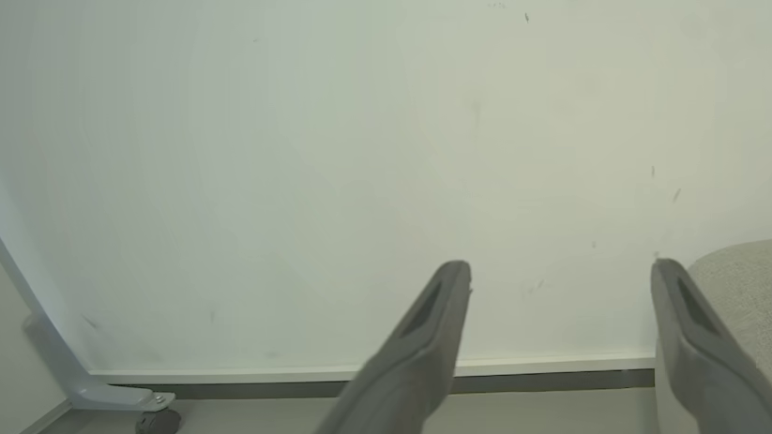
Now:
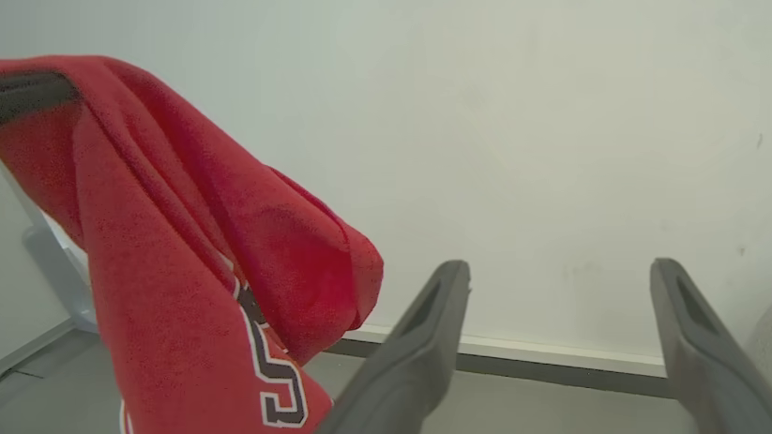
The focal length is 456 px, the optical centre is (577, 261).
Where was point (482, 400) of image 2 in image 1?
[466, 416]
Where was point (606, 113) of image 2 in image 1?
[540, 166]
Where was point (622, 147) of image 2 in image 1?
[556, 189]
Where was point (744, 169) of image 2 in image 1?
[648, 195]
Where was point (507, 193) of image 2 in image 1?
[470, 235]
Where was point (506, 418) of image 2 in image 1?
[488, 427]
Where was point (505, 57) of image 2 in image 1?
[458, 132]
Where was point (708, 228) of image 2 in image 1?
[630, 243]
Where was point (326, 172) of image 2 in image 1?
[314, 235]
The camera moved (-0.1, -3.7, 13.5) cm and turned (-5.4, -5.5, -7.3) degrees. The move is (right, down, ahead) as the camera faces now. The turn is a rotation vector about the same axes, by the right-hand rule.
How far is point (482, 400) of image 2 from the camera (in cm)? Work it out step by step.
In image 1: (466, 416)
Lens distortion: small
Corrected for the turn = (466, 416) rotated by (5.4, 5.5, 7.3) degrees = (498, 355)
Disparity in y = 355 − 400 = -45 px
Pixels from centre = 355 − 261 = 94 px
Depth = (focal length × move down − pixels from centre × move ahead) / disparity = (456 × (-3.7) − 94 × 13.5) / (-45) = (-1687.2 − 1269) / (-45) = -2956.2 / (-45) = 65.7 cm
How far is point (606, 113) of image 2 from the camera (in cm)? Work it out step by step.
In image 1: (540, 166)
Lens distortion: small
Corrected for the turn = (540, 166) rotated by (5.4, 5.5, 7.3) degrees = (599, 119)
Disparity in x = 599 − 606 = -7 px, too small to triangulate
Depth ≈ 46.4 cm
